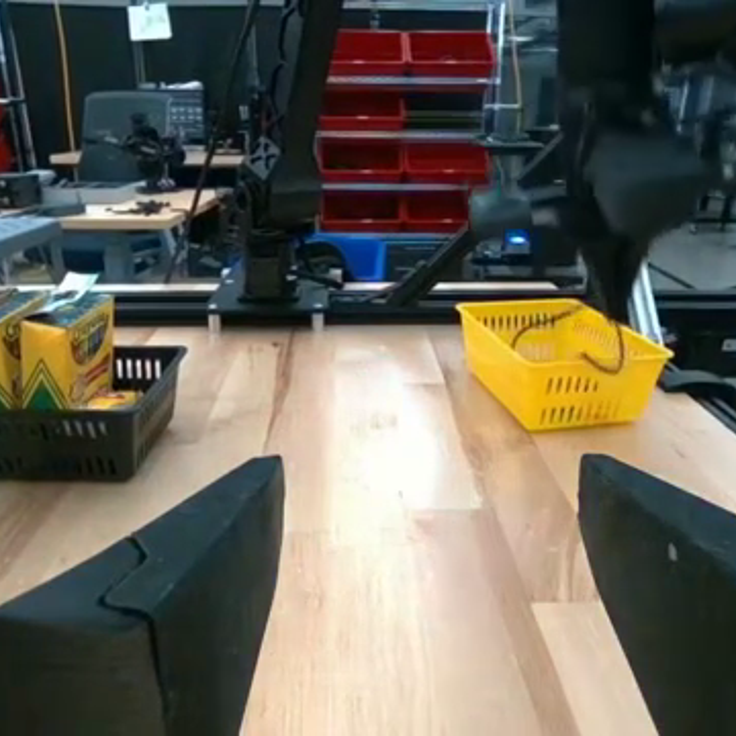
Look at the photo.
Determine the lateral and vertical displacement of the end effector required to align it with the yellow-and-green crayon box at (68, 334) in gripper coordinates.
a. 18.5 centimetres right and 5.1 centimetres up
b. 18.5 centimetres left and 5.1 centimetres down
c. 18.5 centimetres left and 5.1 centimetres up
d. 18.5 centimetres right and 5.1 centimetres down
b. 18.5 centimetres left and 5.1 centimetres down
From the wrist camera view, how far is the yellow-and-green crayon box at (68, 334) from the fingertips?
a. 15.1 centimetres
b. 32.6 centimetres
b. 32.6 centimetres
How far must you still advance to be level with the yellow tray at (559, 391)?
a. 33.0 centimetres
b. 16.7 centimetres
a. 33.0 centimetres
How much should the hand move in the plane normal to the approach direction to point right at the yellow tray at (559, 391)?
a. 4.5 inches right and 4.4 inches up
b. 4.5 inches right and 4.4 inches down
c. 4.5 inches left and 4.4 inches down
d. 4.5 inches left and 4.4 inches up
b. 4.5 inches right and 4.4 inches down
